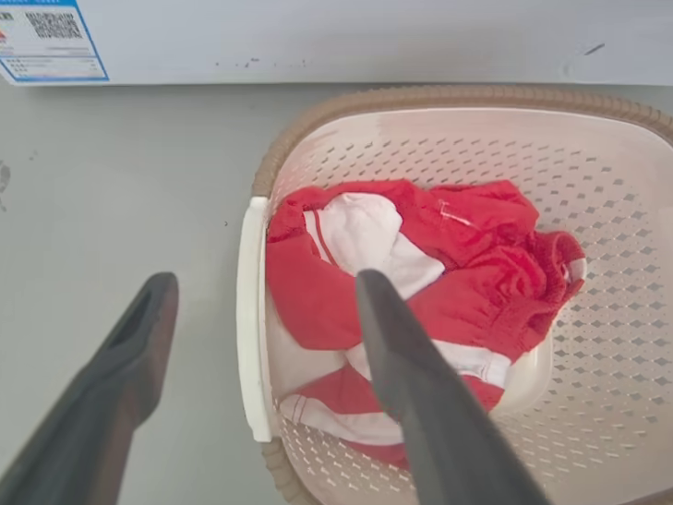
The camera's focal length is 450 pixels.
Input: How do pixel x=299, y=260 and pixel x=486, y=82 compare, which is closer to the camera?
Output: Pixel x=299, y=260, it seems.
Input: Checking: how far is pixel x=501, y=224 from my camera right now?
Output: About 14.9 inches from the camera.
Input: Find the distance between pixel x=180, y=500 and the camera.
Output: Pixel x=180, y=500 sits about 13.2 inches away.
